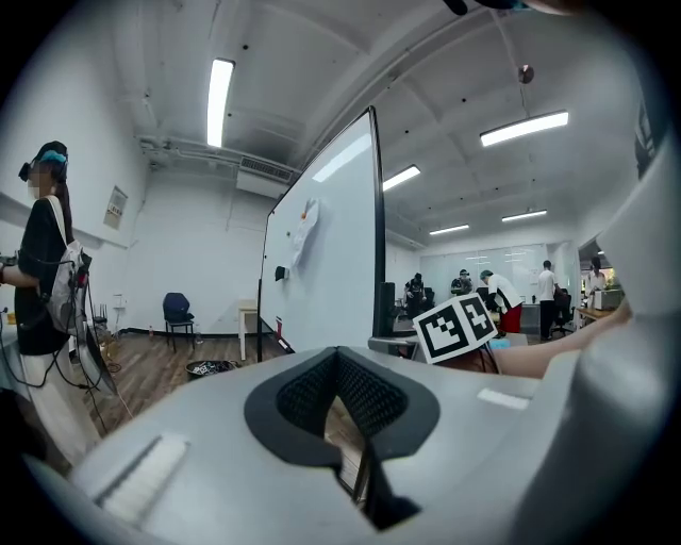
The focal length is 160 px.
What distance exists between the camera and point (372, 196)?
1.113 feet

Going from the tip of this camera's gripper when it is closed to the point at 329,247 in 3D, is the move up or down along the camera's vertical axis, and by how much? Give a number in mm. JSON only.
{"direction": "up", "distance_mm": 121}

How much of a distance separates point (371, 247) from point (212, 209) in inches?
130.76

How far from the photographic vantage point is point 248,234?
2812 mm

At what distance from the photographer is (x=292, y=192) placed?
0.846 meters

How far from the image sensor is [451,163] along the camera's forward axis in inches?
98.14

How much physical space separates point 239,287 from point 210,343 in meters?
1.102

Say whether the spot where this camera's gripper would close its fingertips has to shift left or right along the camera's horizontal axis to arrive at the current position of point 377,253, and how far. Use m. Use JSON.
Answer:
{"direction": "right", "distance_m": 0.072}

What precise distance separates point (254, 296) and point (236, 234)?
122.1cm

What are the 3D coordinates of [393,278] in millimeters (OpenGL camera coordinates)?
(1790, -257, -5031)

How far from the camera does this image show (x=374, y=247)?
329 mm

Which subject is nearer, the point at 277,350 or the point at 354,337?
the point at 354,337

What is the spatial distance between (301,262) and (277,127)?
260.5 centimetres

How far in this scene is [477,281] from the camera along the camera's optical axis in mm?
4136

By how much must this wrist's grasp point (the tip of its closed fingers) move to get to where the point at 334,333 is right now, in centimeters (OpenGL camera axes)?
(-1.7, -11.6, -30.2)

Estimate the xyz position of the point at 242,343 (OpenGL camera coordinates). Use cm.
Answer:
(-132.6, -101.1, -191.8)

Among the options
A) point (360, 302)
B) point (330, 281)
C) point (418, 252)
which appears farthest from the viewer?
point (418, 252)

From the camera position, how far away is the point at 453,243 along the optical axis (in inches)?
190.44

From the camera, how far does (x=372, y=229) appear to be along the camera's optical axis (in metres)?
0.335

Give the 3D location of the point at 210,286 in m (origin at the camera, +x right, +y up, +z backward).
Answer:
(-2.240, -0.289, -2.375)

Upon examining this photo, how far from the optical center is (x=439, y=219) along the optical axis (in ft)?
17.031

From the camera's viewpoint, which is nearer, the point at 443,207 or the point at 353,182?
the point at 353,182

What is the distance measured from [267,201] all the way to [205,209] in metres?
1.209

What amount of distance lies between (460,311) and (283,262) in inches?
31.13

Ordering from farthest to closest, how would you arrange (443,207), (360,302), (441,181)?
(443,207)
(441,181)
(360,302)

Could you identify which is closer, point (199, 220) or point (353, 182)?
point (353, 182)

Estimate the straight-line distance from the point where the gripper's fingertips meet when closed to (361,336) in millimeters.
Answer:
246
